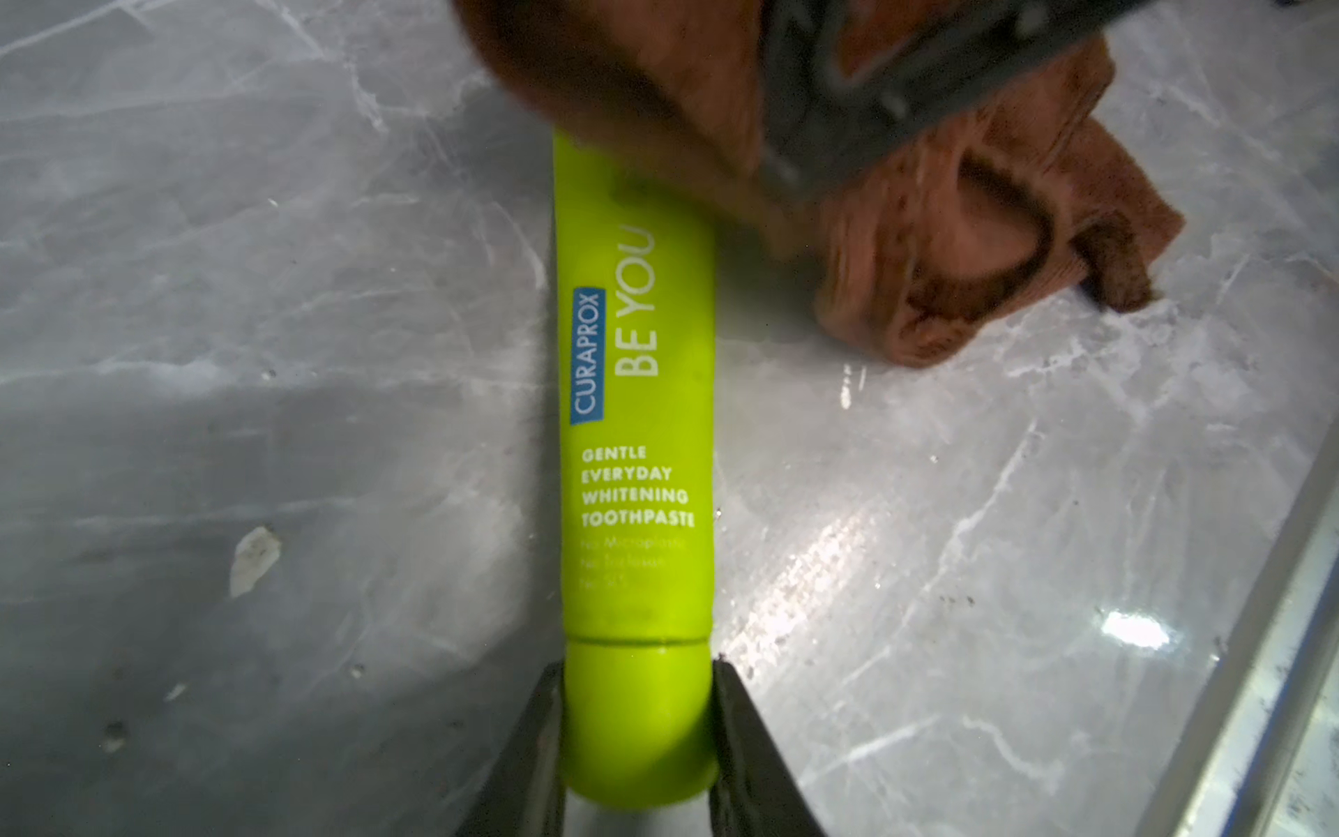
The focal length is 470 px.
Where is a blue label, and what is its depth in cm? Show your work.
Position in the image: (588, 298)
Endpoints: (586, 421), (589, 287)
Span in the image = √((589 − 586)² + (421 − 287)²) = 134 px
Real span ≈ 2.6 cm
Depth = focal length × real span ÷ span in the image = 470 × 2.6 ÷ 134 = 9.1 cm
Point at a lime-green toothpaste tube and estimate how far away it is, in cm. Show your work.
Position in the image: (634, 239)
Endpoints: (561, 473), (710, 471)
Span in the image = √((710 − 561)² + (473 − 471)²) = 149 px
Real span ≈ 3.0 cm
Depth = focal length × real span ÷ span in the image = 470 × 3.0 ÷ 149 = 9.5 cm
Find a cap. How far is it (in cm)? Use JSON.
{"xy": [639, 748], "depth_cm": 8.1}
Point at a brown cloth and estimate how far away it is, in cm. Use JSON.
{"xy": [1011, 207], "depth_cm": 12.8}
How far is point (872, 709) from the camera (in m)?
0.115
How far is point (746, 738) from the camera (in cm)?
7.3
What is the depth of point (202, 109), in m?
0.119
